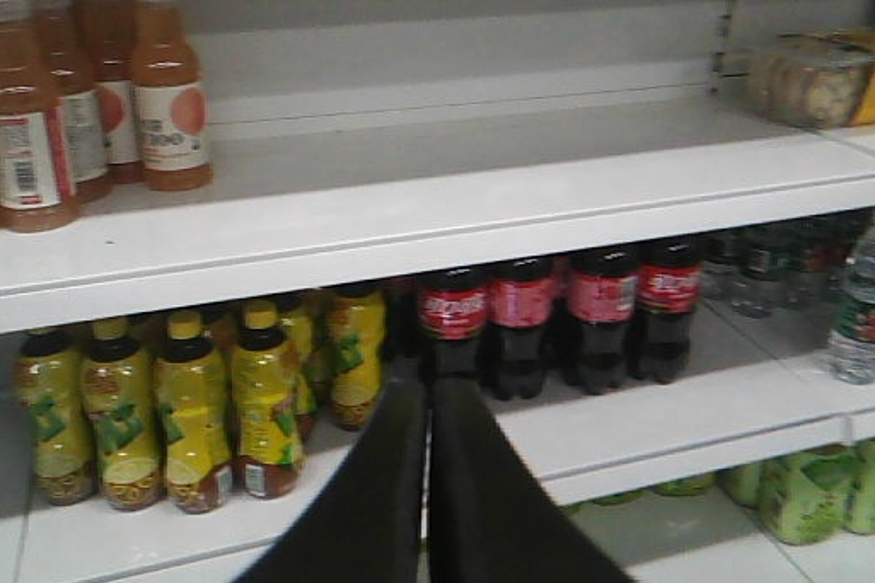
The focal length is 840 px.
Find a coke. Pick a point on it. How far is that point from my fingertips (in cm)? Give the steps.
Where the fingertips would meet: pixel (428, 443), depth ≈ 12.0 cm
Coke: pixel (657, 343), depth ≈ 100.3 cm
Ahead = object depth − fingertip depth = 100.3 − 12.0 = 88.3 cm
Right of the fingertips ≈ 27.3 cm
Down from the fingertips ≈ 10.1 cm
Distance = √(ahead² + right² + down²) = √(88.3² + 27.3² + 10.1²) = 93.0 cm
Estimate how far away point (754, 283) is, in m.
1.185
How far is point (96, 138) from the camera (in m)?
0.793
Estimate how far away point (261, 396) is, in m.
0.799
